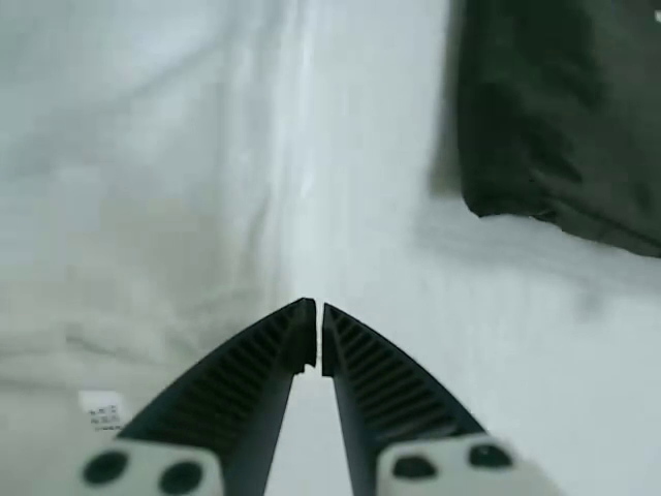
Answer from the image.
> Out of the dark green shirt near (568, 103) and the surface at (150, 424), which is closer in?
The surface at (150, 424).
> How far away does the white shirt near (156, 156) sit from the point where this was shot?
164 mm.
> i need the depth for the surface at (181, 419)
86 mm.
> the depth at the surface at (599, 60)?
163 mm.
